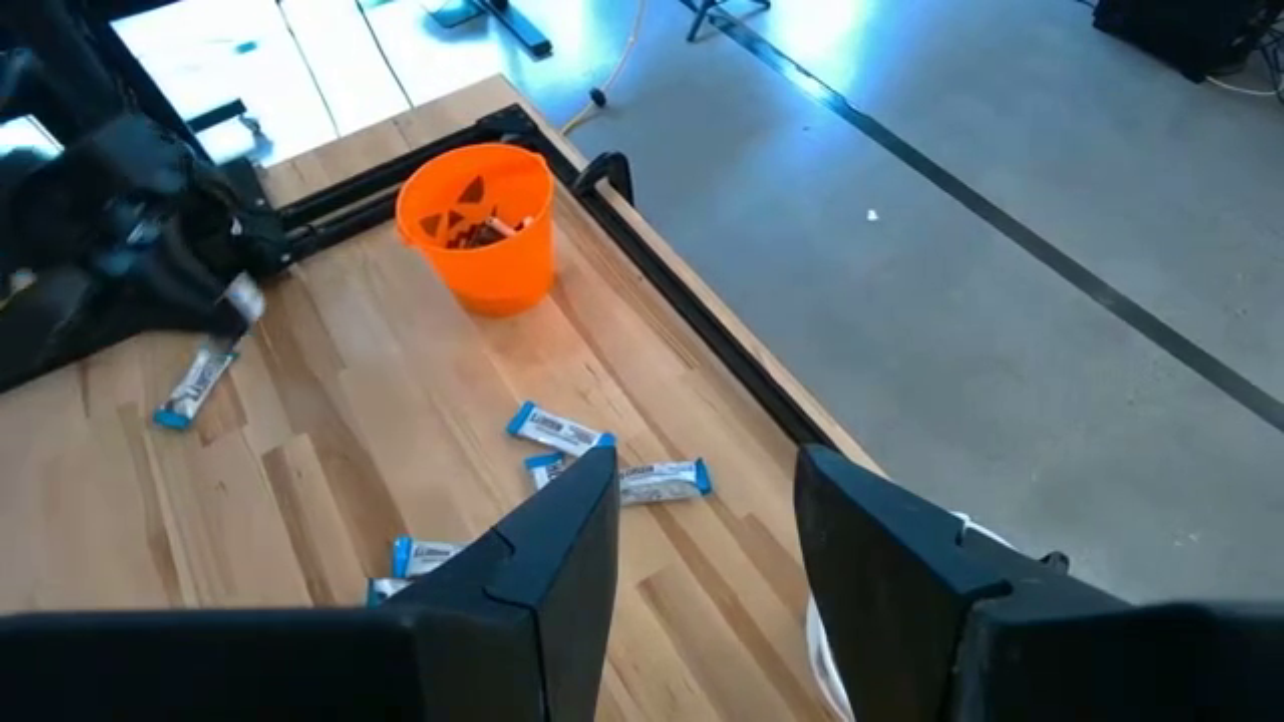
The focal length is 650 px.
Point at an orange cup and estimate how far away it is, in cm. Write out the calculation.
Pixel: (488, 179)
Opposite edges: (474, 145), (474, 311)
Size in pixels = 311 - 145 = 166 px
Physical size ≈ 16.8 cm
Depth = focal length * physical size / size in pixels = 650 * 16.8 / 166 = 65.8 cm
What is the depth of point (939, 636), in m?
0.062
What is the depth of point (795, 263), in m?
1.842
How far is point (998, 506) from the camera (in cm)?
142.7
